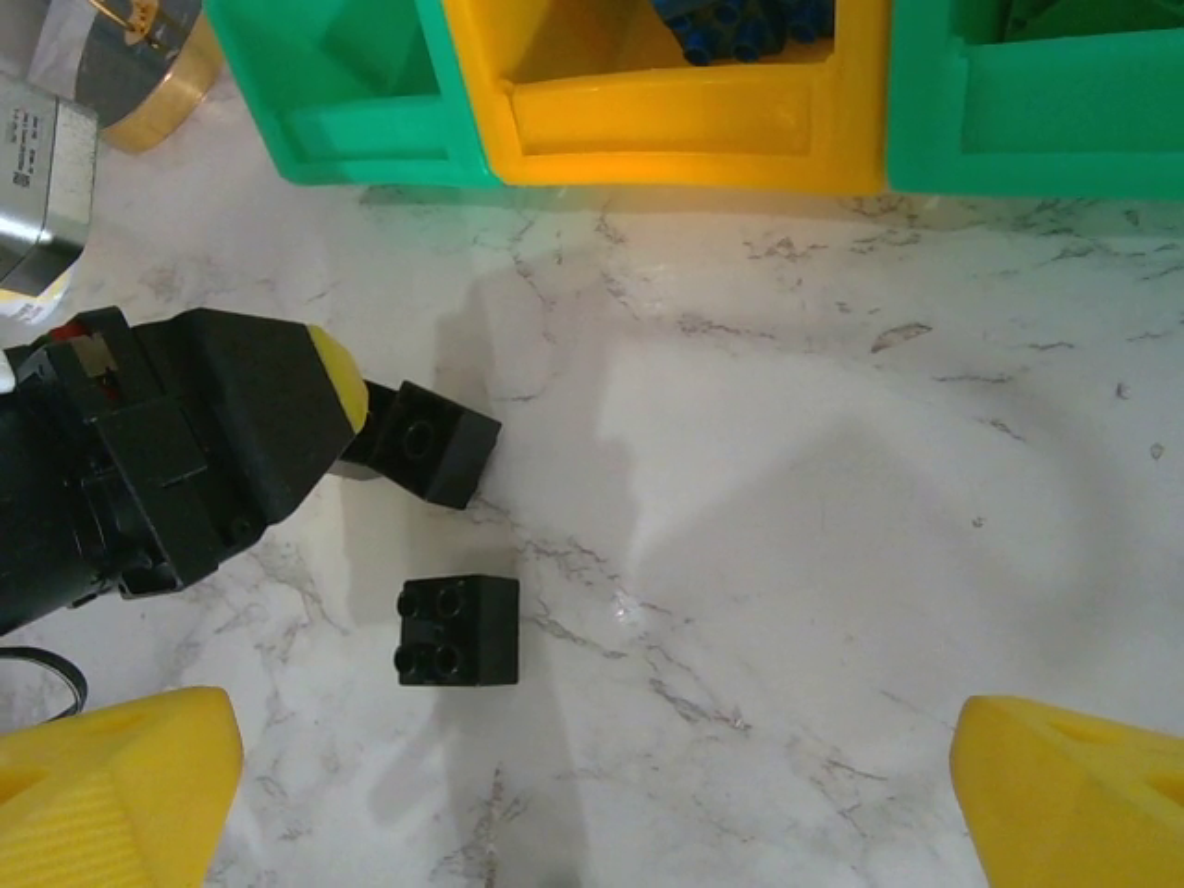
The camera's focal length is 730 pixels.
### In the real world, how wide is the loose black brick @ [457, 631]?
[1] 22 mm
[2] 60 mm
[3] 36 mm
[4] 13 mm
3

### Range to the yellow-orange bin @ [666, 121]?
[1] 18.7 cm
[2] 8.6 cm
1

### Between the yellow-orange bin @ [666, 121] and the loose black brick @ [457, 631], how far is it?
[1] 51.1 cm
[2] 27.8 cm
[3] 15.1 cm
3

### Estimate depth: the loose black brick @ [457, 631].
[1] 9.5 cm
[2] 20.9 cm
2

